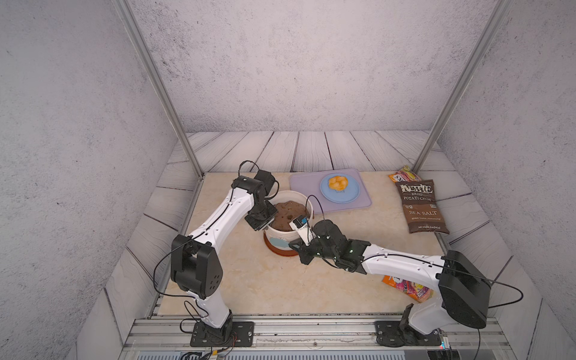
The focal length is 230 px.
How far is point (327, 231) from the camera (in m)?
0.610
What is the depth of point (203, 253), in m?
0.448
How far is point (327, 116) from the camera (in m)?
1.024
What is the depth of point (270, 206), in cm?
77.6
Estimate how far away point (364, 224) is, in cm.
103.2
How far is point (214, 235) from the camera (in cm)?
48.5
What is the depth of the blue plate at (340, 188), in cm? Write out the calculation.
Edge pixels: (320, 188), (360, 188)
Actual size ≈ 19.9 cm
Apparent size = 360 - 320 = 40 px
Distance = focal length × actual size / apparent size = 230 × 19.9 / 40 = 114.4 cm
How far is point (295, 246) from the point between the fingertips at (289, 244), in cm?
2.5
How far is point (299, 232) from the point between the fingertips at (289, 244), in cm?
10.8
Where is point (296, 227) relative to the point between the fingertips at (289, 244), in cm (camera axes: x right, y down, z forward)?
2.6, -7.4, -8.2
